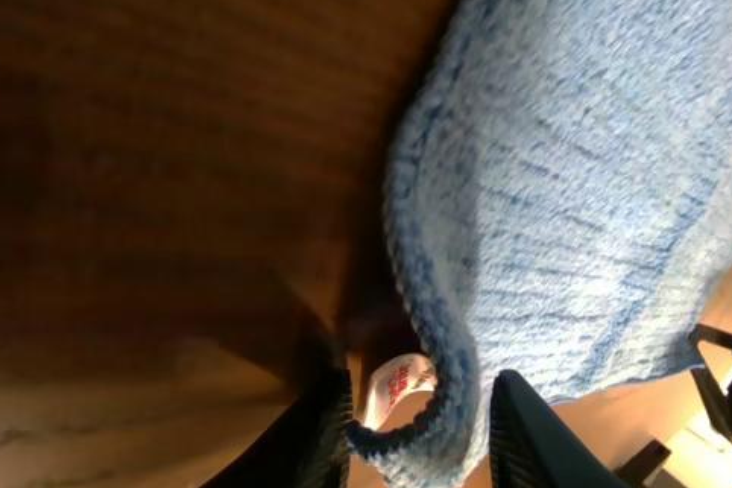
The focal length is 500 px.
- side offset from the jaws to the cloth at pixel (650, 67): 0.05 meters to the right
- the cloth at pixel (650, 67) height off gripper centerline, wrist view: 0.05 meters up
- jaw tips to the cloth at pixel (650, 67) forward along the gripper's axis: 0.04 meters
